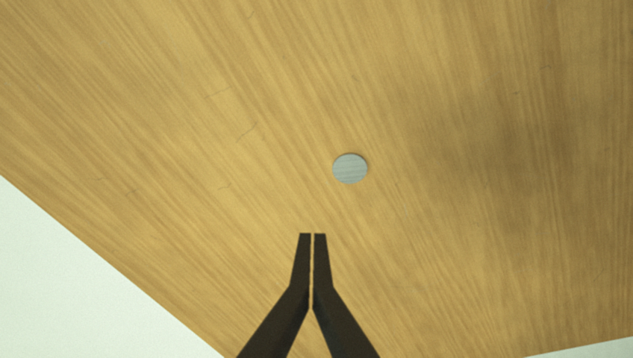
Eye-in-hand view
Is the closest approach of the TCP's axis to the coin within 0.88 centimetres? no
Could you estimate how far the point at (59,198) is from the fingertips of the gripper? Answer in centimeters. ~17.0 centimetres
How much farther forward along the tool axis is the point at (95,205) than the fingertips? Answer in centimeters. ~6.8 centimetres
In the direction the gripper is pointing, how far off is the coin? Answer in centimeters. ~6.3 centimetres
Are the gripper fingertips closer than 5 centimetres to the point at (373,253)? no
